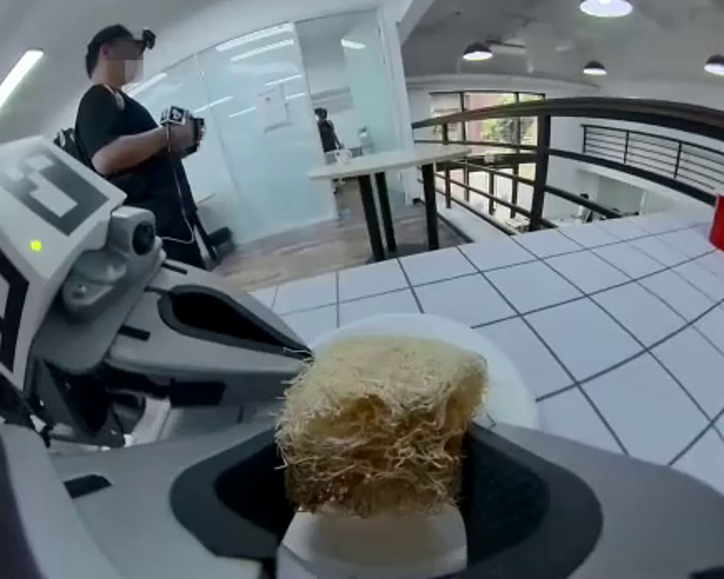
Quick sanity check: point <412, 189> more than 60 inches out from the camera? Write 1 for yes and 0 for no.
1
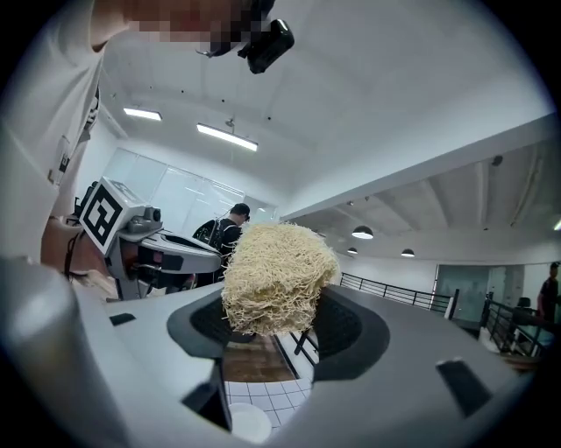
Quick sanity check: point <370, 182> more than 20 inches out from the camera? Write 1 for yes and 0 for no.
1
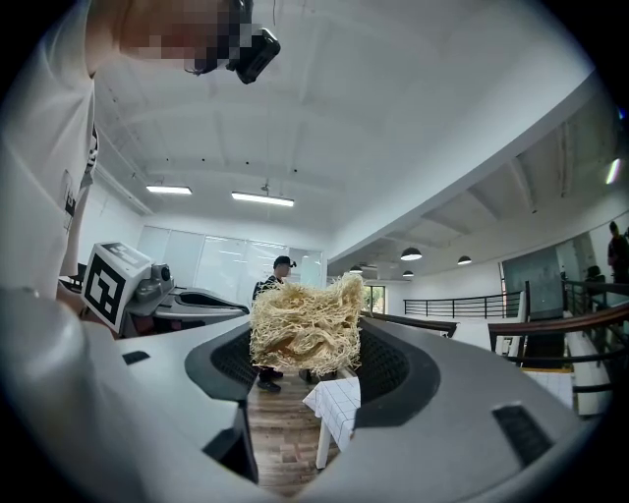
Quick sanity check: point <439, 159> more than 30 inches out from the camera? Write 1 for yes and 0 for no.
1
